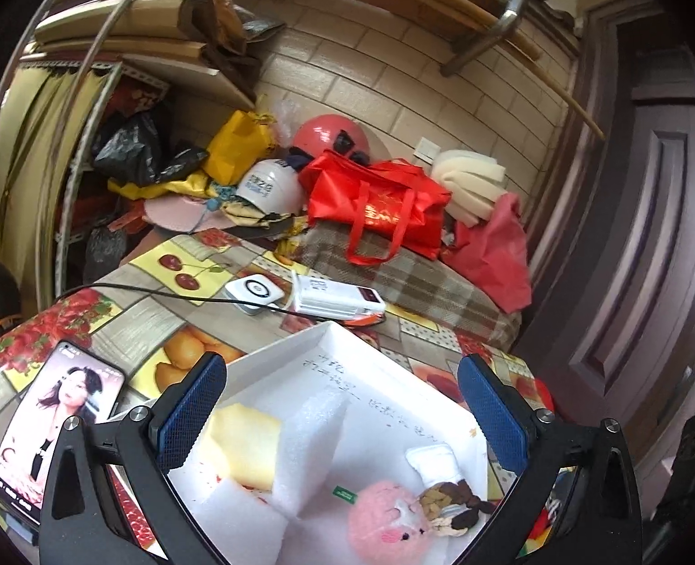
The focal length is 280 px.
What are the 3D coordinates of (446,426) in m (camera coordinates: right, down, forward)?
(0.125, 0.180, 0.303)

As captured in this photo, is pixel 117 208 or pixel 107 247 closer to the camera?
pixel 107 247

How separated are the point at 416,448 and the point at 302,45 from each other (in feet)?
4.069

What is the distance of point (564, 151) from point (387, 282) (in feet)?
3.127

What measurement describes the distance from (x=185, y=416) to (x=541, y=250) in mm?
1086

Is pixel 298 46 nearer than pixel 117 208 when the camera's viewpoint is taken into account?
No

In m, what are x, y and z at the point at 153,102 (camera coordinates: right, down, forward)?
(-0.670, -0.626, 0.643)

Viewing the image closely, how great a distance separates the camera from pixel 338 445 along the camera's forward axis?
0.225 m

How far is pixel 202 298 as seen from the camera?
32.2 cm

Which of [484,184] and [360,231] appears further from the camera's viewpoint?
[484,184]

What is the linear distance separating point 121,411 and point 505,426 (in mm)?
230

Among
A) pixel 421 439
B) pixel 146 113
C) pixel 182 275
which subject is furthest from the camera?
pixel 146 113

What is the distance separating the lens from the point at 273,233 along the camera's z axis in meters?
0.741

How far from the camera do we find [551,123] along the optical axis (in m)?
0.906

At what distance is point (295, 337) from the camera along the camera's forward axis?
292mm

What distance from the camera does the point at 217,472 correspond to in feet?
0.454

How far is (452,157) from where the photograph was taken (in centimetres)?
75.5

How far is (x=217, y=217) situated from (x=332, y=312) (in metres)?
0.464

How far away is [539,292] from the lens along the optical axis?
80.3cm

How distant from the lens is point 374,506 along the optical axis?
0.458 ft

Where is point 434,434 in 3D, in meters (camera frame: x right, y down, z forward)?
(0.108, 0.187, 0.296)

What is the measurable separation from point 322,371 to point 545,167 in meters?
1.256

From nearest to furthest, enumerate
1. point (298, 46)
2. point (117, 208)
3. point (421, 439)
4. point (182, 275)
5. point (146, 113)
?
1. point (421, 439)
2. point (182, 275)
3. point (146, 113)
4. point (117, 208)
5. point (298, 46)
